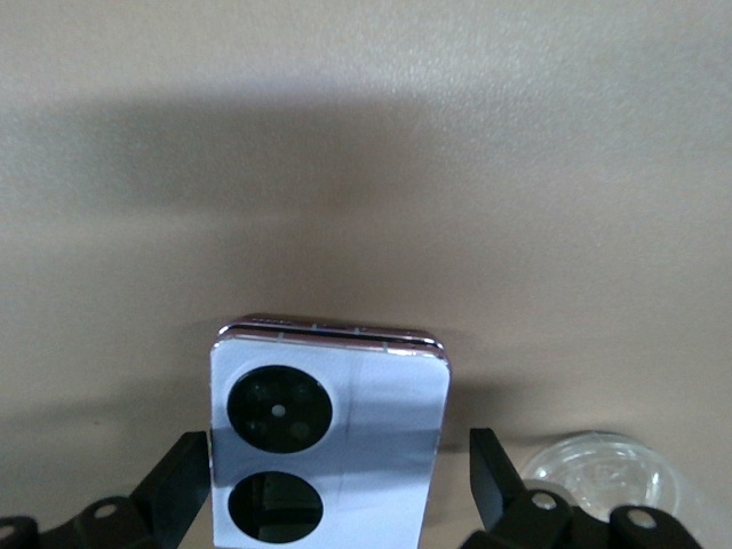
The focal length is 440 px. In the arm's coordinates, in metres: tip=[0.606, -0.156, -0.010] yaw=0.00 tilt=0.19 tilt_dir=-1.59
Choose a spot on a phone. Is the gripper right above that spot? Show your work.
Phone: at (342, 395)
Spot straight below the gripper: (339, 437)
Error right in the image ~ 0.003 m
Error up in the image ~ 0.030 m
Image right, in the arm's axes = (cos(yaw), sin(yaw)) = (cos(0.00), sin(0.00)) = (1.000, 0.000)
Image up, in the arm's axes = (-sin(yaw), cos(yaw)) = (0.000, 1.000)
Move = error right * image right + error up * image up = 0.003 * (1.000, 0.000) + 0.030 * (0.000, 1.000) = (0.003, 0.030) m
New position = tip + move = (0.606, -0.156) + (0.003, 0.030) = (0.609, -0.126) m
Distance to move = sqrt(0.003**2 + 0.030**2) = 0.030 m
Lined up (within 0.02 m)? 0.030 >= 0.02, so no
